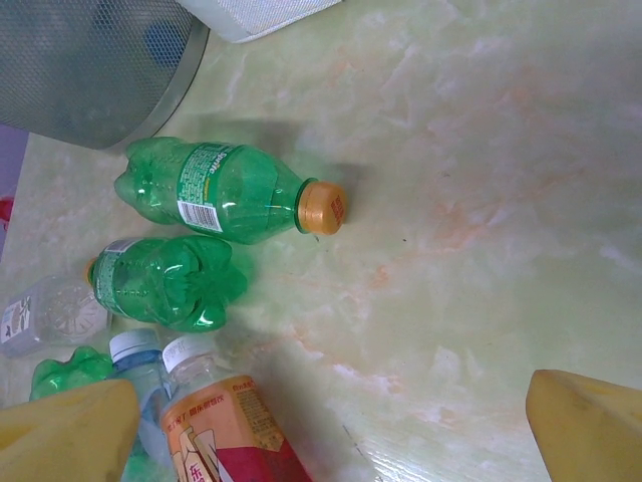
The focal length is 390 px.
[request] How wide do my fingers need to spread to hold the orange-capped green bottle @ (233, 193)?
1: 3.2 centimetres
2: 5.6 centimetres
[reply] 2
[request] Q: distance between the white cap @ (186, 346) and the orange-capped green bottle @ (233, 193)?
1: 10.0 centimetres
2: 5.4 centimetres
[reply] 1
[request] Could you estimate how far the white cap @ (186, 346) is from the camera?
1: 14.3 centimetres
2: 24.0 centimetres
3: 67.2 centimetres
4: 40.1 centimetres
[reply] 2
[request] Where along the depth axis is the orange-capped green bottle @ (233, 193), counting from the camera?
1: 14.5 centimetres
2: 9.5 centimetres
3: 22.0 centimetres
[reply] 3
